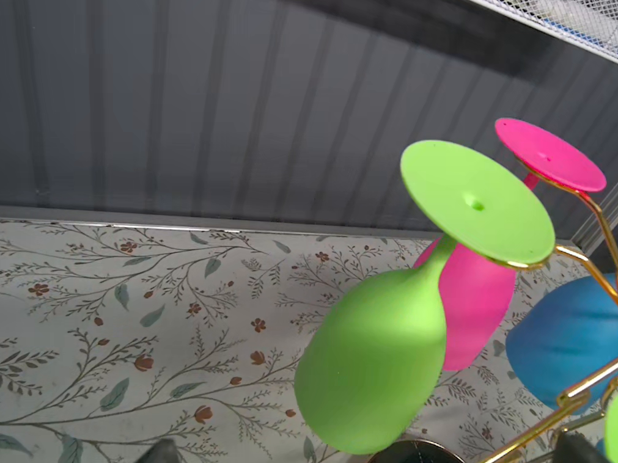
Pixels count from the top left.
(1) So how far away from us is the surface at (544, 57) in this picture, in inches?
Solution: roughly 21.5 in
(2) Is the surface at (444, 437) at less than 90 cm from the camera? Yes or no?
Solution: yes
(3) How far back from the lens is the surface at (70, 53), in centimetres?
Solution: roughly 44.4 cm
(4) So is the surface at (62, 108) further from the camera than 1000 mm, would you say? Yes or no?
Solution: no
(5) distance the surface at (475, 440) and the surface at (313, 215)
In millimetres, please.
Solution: roughly 368 mm
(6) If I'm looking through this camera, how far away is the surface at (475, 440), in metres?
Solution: roughly 0.436 m
